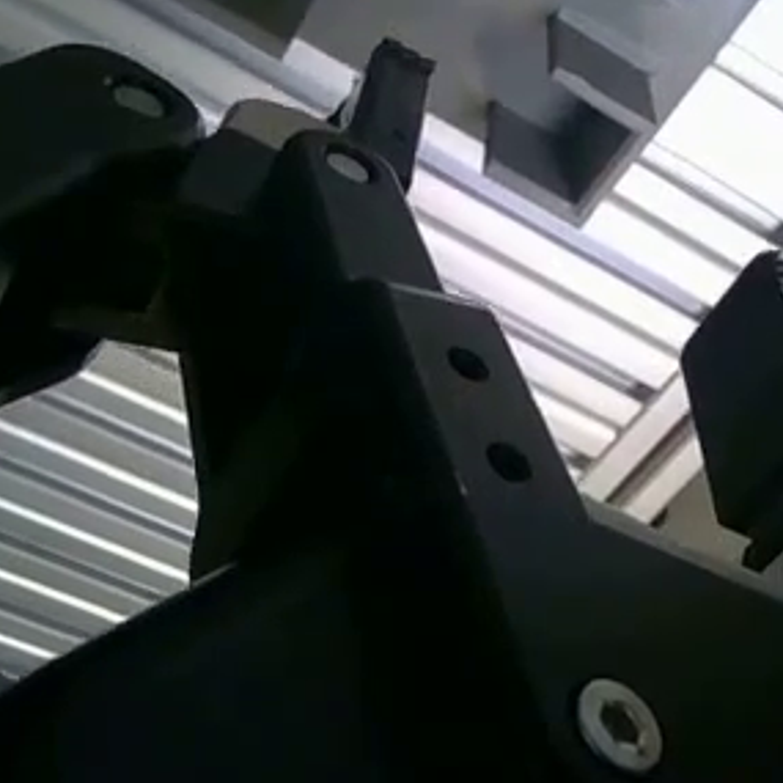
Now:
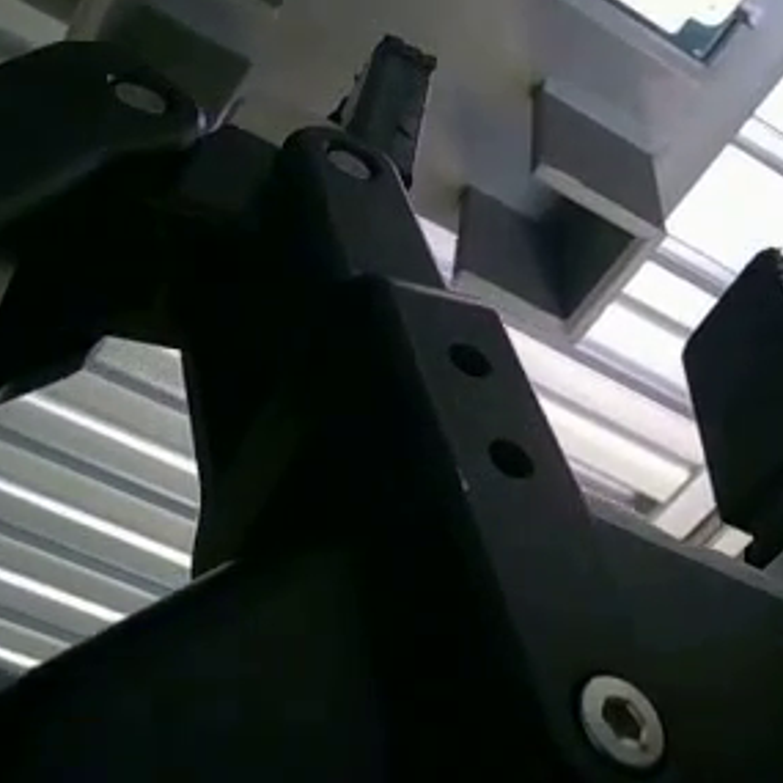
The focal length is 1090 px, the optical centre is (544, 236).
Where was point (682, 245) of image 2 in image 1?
[670, 155]
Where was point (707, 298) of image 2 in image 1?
[694, 202]
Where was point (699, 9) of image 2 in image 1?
out of view
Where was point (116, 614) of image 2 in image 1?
[180, 493]
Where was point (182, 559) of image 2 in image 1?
hidden
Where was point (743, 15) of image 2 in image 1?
out of view
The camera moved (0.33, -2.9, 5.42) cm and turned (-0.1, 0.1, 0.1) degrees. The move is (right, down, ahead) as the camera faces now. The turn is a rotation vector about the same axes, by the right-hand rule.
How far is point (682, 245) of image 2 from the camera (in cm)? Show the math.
Match in image 1: (670, 155)
Lens distortion: small
With the camera's turn undone = (670, 155) rotated by (0.1, -0.1, -0.1) degrees = (668, 153)
Disparity in y = 153 − 245 = -92 px
Pixels from centre = 153 − 236 = -83 px
Depth = (focal length × move down − pixels from centre × move ahead) / disparity = (1090 × (-2.9) − (-83) × 5.42) / (-92) = (-3161 − (-449.86)) / (-92) = -2711.14 / (-92) = 29.5 cm
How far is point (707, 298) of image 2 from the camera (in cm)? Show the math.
Match in image 1: (694, 202)
Lens distortion: small
With the camera's turn undone = (694, 202) rotated by (0.1, -0.1, -0.1) degrees = (692, 200)
Disparity in y = 200 − 298 = -98 px
Pixels from centre = 200 − 236 = -36 px
Depth = (focal length × move down − pixels from centre × move ahead) / disparity = (1090 × (-2.9) − (-36) × 5.42) / (-98) = (-3161 − (-195.12)) / (-98) = -2965.88 / (-98) = 30.3 cm
